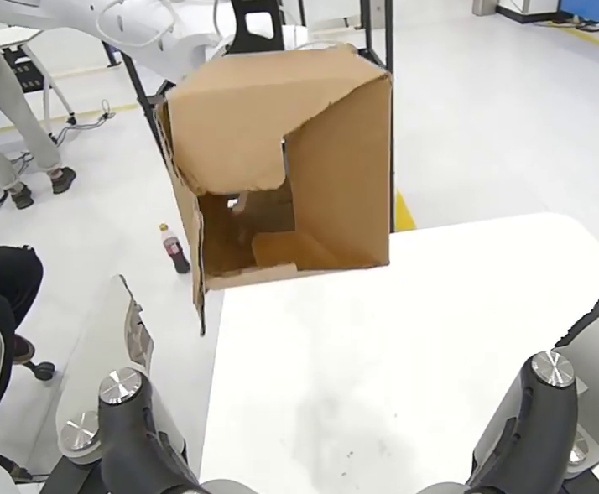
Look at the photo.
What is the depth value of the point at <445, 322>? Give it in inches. 20.4
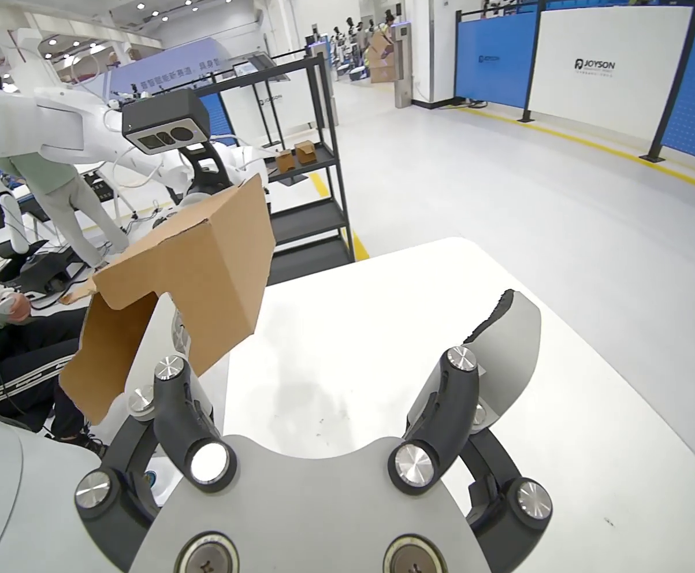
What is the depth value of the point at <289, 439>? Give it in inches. 16.1
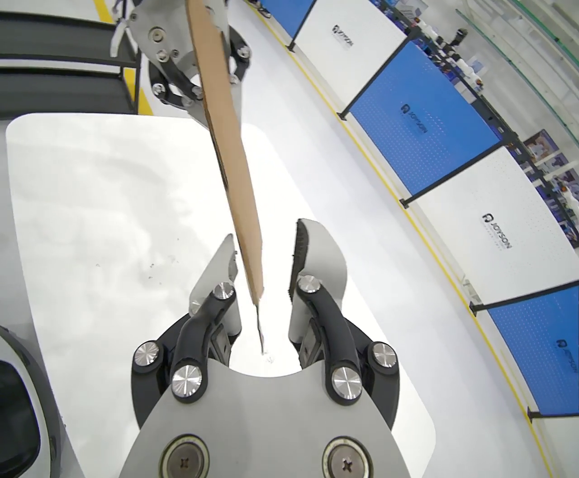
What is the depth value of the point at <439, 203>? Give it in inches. 93.1
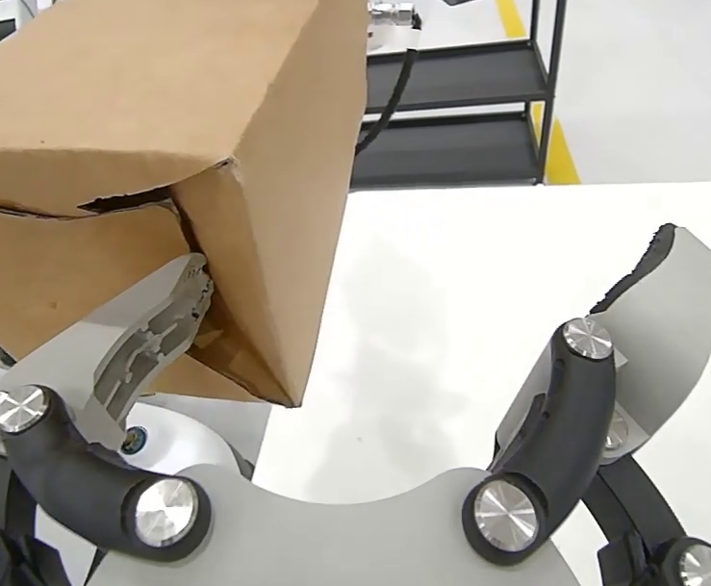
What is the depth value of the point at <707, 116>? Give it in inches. 61.0
